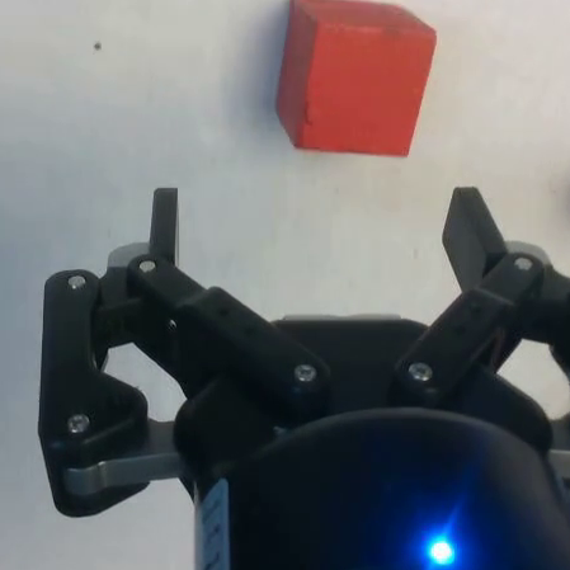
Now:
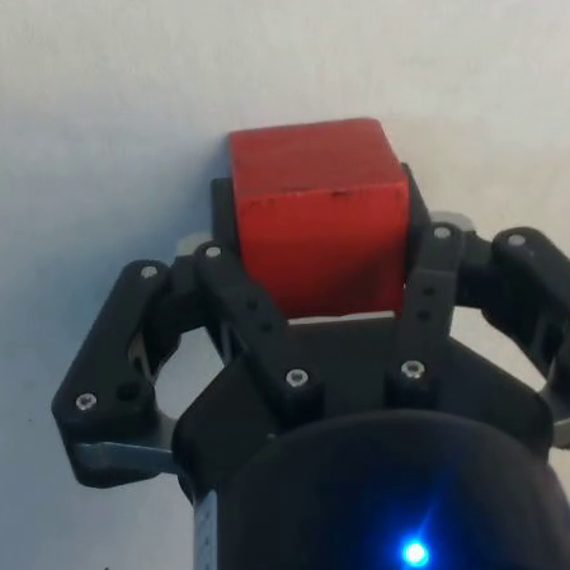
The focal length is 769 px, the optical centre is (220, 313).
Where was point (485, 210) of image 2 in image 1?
[497, 99]
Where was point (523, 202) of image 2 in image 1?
[525, 98]
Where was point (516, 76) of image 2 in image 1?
out of view
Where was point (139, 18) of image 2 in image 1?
out of view
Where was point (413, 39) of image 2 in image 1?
out of view
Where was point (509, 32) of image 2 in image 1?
out of view
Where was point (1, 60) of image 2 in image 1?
out of view
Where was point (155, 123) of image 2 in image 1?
out of view
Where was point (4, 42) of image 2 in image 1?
out of view
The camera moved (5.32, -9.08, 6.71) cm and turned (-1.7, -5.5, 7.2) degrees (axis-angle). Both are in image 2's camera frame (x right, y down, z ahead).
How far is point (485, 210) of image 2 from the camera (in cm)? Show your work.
In image 1: (497, 99)
Lens distortion: small
Without the rotation = (497, 99) rotated by (1.7, 5.5, -7.2) degrees = (554, 26)
Disparity in y = 26 - 210 = -184 px
Pixels from centre = 26 - 313 = -287 px
Depth = (focal length * move down - pixels from centre * move ahead) / disparity = (769 * (-9.08) - (-287) * 6.71) / (-184) = (-6982.52 - (-1925.77)) / (-184) = -5056.75 / (-184) = 27.5 cm
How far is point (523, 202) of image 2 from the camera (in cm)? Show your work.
In image 1: (525, 98)
Lens distortion: small
Without the rotation = (525, 98) rotated by (1.7, 5.5, -7.2) degrees = (584, 20)
Disparity in y = 20 - 202 = -182 px
Pixels from centre = 20 - 313 = -293 px
Depth = (focal length * move down - pixels from centre * move ahead) / disparity = (769 * (-9.08) - (-293) * 6.71) / (-182) = (-6982.52 - (-1966.03)) / (-182) = -5016.49 / (-182) = 27.6 cm
